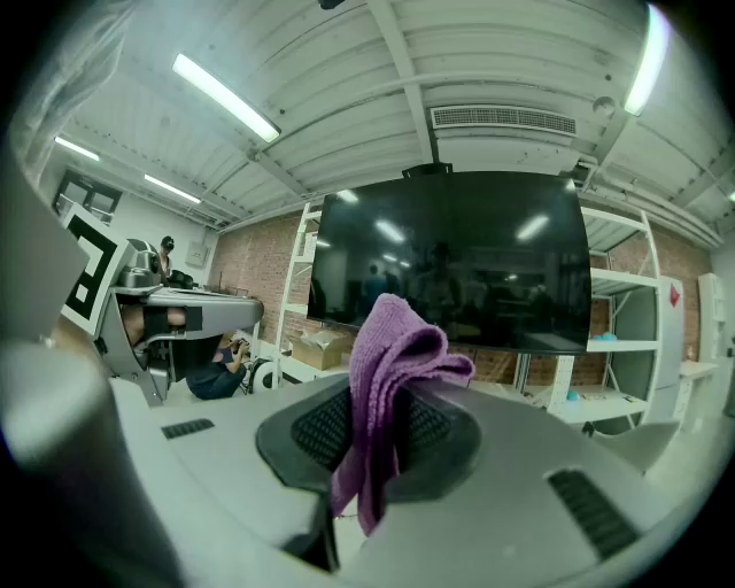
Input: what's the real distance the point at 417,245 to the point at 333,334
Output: 0.93 m
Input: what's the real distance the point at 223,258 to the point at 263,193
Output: 2.06 m
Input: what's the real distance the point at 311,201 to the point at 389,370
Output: 2.59 m
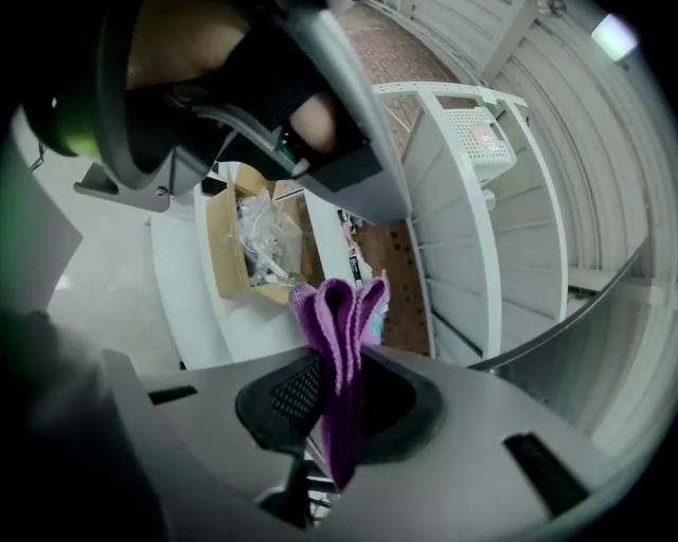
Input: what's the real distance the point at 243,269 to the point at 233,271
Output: 0.04 m
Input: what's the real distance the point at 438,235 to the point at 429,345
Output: 0.87 m
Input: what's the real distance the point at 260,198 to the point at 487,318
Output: 0.80 m
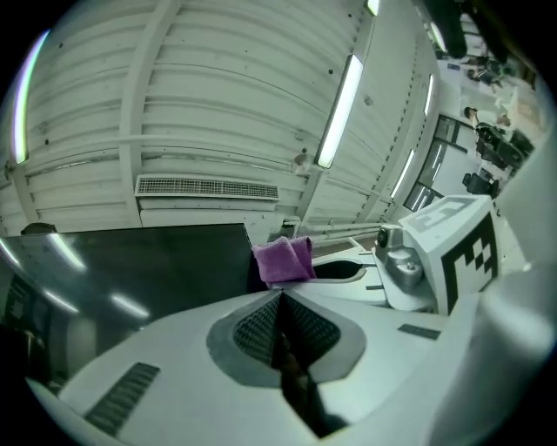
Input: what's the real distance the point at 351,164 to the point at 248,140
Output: 1.60 m
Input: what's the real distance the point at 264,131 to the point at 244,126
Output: 0.18 m
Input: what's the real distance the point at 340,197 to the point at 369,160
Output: 0.88 m
